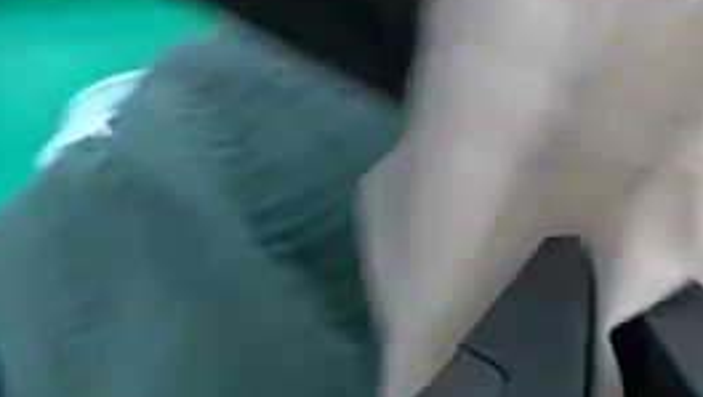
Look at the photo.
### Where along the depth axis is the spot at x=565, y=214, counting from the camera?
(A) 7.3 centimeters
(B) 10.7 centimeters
B

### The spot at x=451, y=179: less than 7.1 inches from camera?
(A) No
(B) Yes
B

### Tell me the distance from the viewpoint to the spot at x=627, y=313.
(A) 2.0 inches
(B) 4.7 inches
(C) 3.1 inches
C

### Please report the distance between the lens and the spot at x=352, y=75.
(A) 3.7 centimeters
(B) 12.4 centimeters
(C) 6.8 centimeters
B

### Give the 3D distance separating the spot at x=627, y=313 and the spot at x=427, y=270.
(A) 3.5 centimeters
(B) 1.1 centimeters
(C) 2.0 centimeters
A

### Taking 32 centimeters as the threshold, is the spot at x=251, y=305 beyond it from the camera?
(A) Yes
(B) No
B

